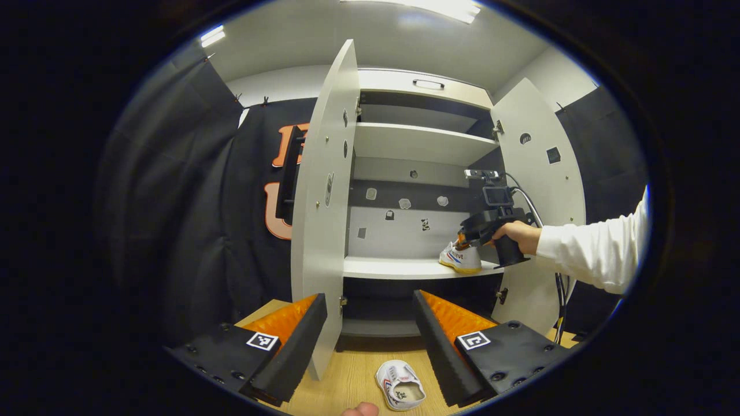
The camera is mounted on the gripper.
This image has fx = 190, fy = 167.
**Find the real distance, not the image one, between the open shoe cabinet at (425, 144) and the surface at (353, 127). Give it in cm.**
27.0 centimetres or so.

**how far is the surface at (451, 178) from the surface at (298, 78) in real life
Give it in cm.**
It comes to 126.4 centimetres.

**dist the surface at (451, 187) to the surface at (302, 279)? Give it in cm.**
Close to 70.8 centimetres.

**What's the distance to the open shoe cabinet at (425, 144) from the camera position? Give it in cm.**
It's about 56.9 centimetres away.

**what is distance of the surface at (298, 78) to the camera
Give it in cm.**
The surface at (298, 78) sits about 91.2 centimetres away.

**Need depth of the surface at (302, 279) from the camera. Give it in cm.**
Maybe 16.5 centimetres.

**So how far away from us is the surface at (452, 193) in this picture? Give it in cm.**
Estimated at 71.0 centimetres.

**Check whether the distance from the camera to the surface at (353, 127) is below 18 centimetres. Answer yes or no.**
No

